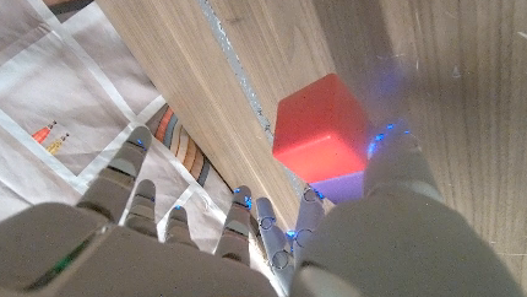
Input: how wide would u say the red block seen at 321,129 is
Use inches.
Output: A gripper closing on the red block seen at 321,129 needs an opening of about 2.2 in.
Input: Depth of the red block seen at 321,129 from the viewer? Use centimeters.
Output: From where the picture was taken, the red block seen at 321,129 is about 14.5 cm away.
